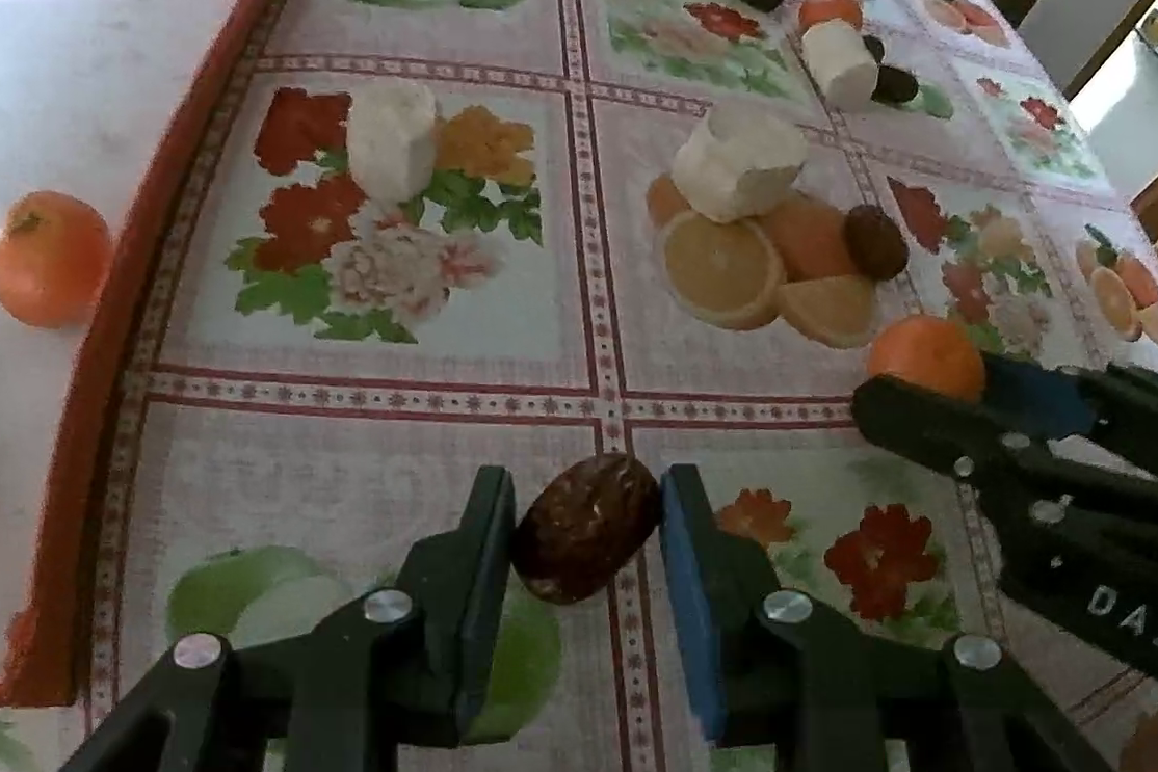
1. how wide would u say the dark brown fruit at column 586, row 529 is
I'd estimate 2.0 centimeters.
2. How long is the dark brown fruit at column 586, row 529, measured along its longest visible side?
Looks like 3.2 centimeters.
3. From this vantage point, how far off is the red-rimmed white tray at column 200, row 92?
Maybe 14.5 centimeters.
